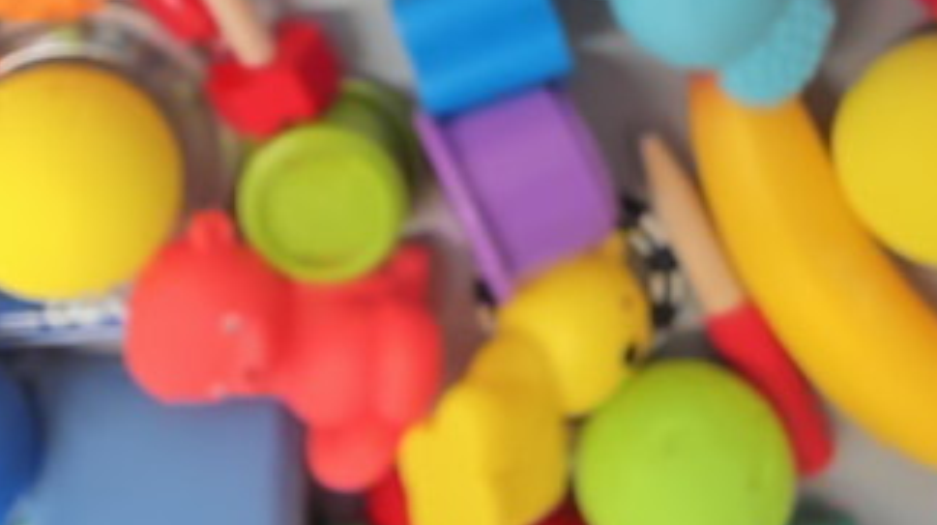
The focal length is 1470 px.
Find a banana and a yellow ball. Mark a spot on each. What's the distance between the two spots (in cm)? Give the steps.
Banana: pixel (860, 311), depth ~ 39.8 cm
Yellow ball: pixel (62, 181), depth ~ 36.5 cm
Offset in the image plane ~ 21.2 cm
Depth offset = 39.8 - 36.5 = 3.3 cm
Distance = sqrt(offset in the image plane**2 + depth offset**2) = sqrt(21.2**2 + 3.3**2) = 21.5 cm
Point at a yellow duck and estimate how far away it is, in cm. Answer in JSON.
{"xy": [517, 398], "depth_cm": 38.6}
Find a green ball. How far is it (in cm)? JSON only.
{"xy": [686, 468], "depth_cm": 39.6}
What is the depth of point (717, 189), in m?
0.400
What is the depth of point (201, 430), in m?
0.426
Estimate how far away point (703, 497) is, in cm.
39.6
